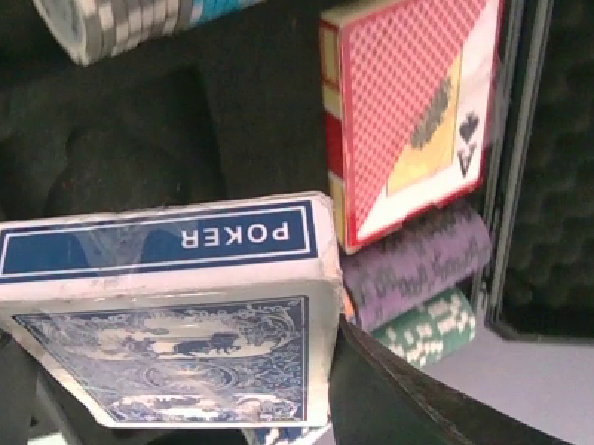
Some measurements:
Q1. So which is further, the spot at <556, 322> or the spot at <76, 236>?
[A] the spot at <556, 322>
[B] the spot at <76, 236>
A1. A

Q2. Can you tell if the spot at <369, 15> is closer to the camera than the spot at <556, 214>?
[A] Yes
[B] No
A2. A

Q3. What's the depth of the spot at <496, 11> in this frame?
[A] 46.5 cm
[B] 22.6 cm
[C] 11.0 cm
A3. B

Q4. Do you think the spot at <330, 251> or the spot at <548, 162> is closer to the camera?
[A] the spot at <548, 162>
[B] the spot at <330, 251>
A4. B

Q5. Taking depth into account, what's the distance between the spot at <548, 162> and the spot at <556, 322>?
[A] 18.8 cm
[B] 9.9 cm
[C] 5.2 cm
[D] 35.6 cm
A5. B

